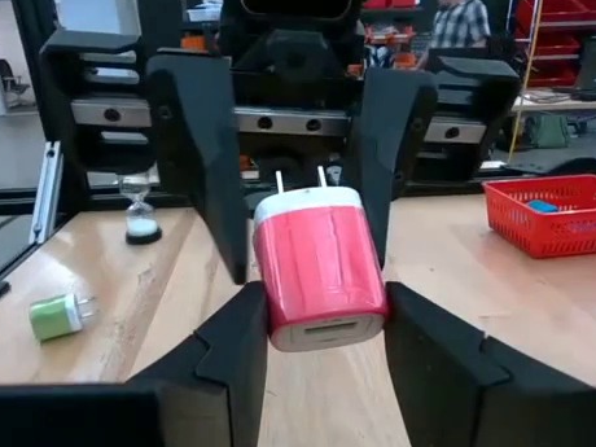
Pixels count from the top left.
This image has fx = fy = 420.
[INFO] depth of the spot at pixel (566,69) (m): 3.508
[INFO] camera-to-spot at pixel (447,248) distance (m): 0.484
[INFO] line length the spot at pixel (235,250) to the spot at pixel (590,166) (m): 0.708
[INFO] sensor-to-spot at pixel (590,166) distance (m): 0.645
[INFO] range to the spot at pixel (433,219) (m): 0.563
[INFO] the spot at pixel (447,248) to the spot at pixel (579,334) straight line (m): 0.169
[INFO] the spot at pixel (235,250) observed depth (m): 0.113
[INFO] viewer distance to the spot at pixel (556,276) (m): 0.420
